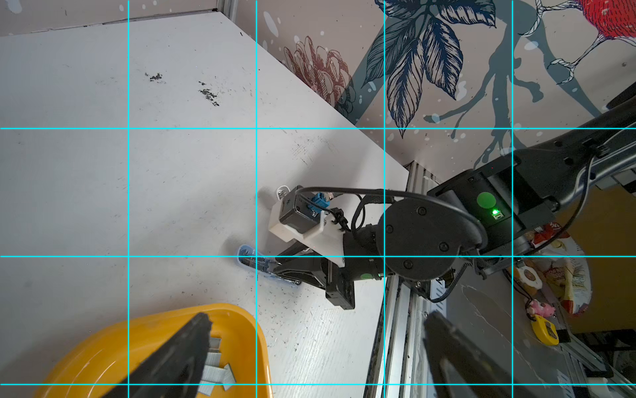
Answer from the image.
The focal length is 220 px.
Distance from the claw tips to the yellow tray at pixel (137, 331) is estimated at 8 in.
